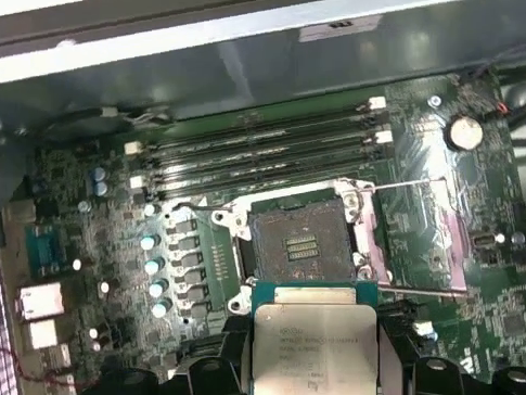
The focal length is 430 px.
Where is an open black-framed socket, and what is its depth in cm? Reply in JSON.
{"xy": [302, 247], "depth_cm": 26.6}
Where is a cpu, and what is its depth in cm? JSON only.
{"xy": [313, 354], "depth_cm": 14.5}
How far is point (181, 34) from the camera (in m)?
0.12
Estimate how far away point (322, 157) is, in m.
0.27
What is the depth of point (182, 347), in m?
0.26
